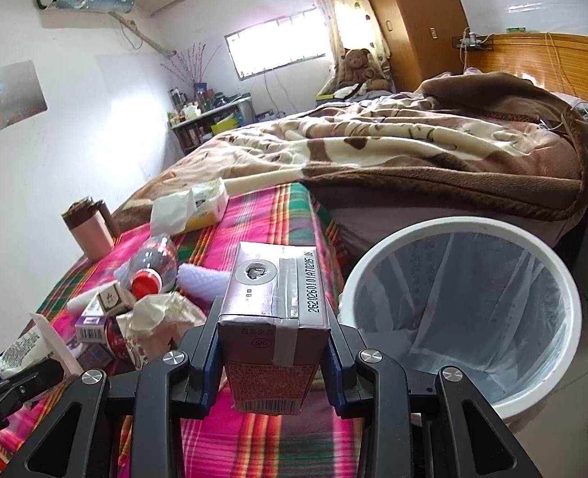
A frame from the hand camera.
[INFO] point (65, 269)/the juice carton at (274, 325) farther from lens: point (65, 269)
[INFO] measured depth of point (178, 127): 2.319 m
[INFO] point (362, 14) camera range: 1.905 m
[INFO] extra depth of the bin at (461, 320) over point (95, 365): 0.090 m
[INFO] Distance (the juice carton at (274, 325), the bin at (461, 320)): 0.343 m
